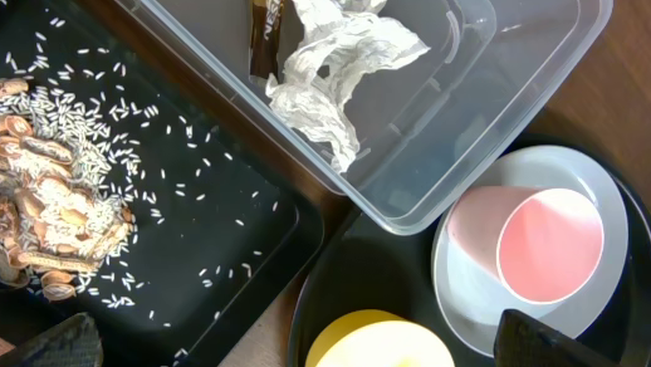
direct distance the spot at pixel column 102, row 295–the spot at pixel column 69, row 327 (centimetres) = 24
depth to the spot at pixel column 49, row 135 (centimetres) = 26
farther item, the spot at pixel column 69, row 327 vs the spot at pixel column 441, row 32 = spot at pixel column 441, row 32
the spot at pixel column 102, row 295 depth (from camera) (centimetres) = 28
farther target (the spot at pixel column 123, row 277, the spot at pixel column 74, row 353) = spot at pixel column 123, row 277
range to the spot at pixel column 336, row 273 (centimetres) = 33
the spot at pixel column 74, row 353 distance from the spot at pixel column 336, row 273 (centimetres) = 26
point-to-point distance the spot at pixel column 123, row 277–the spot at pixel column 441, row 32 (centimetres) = 30
